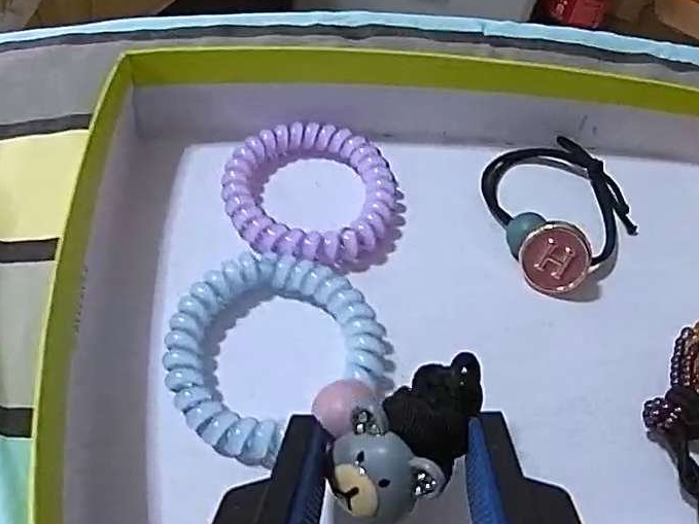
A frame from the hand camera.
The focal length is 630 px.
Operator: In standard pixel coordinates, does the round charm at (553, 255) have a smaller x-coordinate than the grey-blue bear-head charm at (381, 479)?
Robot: No.
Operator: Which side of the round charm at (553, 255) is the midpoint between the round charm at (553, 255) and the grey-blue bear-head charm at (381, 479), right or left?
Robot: Left.
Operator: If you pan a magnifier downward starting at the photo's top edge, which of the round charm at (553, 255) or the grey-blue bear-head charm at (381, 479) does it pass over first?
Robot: The round charm.
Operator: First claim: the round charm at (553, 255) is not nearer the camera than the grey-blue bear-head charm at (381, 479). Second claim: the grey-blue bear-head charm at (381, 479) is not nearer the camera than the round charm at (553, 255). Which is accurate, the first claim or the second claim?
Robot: The first claim.
